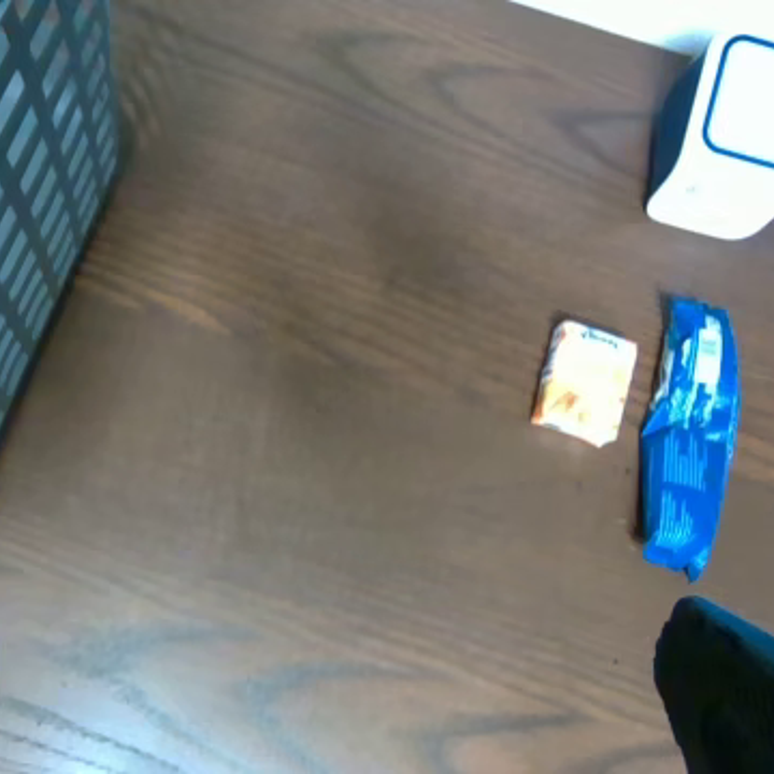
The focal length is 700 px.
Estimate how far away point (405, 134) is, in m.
0.54
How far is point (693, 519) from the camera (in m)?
0.45
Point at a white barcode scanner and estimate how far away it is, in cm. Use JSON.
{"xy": [738, 115], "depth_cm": 48.2}
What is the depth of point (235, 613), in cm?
43.4
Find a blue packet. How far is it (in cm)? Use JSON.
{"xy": [695, 405], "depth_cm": 47.3}
